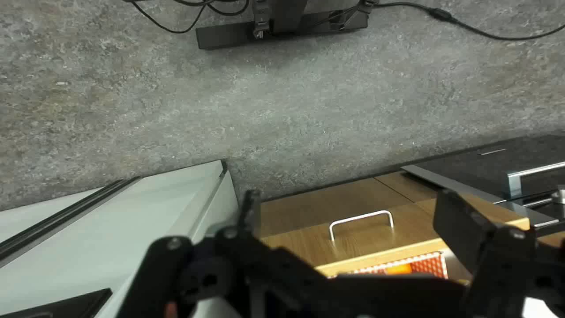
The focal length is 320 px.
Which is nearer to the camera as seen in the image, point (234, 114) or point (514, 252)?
point (514, 252)

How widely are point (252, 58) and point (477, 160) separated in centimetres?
86.4

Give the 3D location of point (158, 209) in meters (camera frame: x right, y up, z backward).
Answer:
(-0.266, -0.106, -0.687)

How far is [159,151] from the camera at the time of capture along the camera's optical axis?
4.259 feet

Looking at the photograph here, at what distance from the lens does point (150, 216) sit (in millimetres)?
652

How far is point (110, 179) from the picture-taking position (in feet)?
4.315

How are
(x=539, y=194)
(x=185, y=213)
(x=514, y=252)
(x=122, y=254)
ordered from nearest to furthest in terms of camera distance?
(x=514, y=252) < (x=122, y=254) < (x=185, y=213) < (x=539, y=194)

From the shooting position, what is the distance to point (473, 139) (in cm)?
131.7

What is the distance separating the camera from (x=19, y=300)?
42.0 centimetres

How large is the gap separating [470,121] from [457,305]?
4.660ft

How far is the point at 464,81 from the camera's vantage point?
1.267 m

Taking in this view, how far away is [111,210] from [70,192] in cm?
69.8

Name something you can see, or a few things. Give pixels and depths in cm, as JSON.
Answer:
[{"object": "metal handle", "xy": [361, 217], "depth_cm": 58.2}]

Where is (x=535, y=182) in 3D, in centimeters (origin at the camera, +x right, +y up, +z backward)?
(63.6, -5.8, -81.8)

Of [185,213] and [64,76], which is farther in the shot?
[64,76]

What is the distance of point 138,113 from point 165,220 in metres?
0.815

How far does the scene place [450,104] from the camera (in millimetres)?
1285

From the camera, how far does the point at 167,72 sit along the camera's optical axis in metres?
1.236
